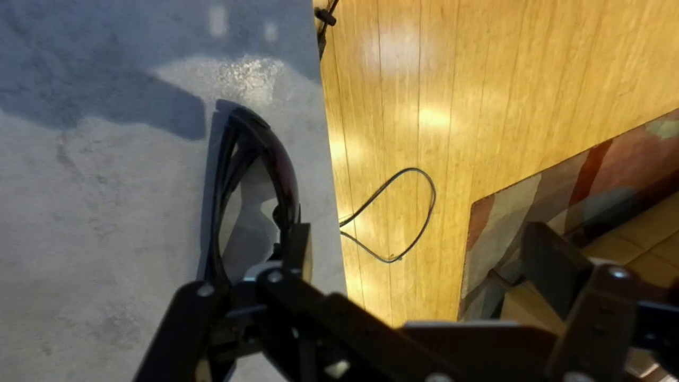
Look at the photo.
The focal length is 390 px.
Question: Checking: how far is the point at (518, 188) from my camera right now?
A. 2.82 m
B. 1.83 m
Answer: B.

Question: How far is the point at (595, 109) located from the point at (642, 95)?
A. 0.35 m
B. 0.20 m
Answer: A.

Question: farther from camera: the point at (485, 245) than the point at (168, 116)?
A. No
B. Yes
Answer: B.

